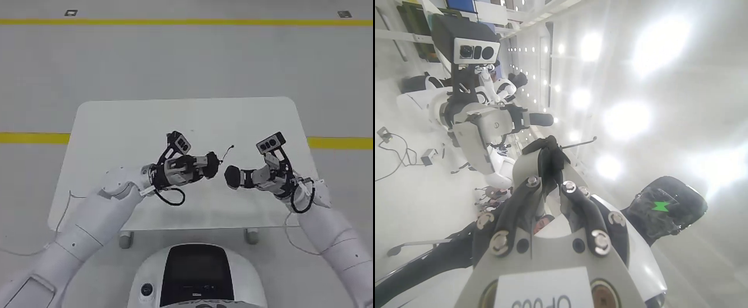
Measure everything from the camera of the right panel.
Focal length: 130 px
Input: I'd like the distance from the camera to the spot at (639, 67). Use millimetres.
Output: roughly 3696 millimetres
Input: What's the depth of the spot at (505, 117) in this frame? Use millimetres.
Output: roughly 198 millimetres
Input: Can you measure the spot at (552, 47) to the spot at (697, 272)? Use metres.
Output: roughly 9.196 metres
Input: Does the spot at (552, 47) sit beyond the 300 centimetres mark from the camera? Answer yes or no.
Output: yes
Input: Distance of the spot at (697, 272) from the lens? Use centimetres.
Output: roughly 346.6 centimetres
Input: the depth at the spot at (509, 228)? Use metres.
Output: roughly 0.065 metres
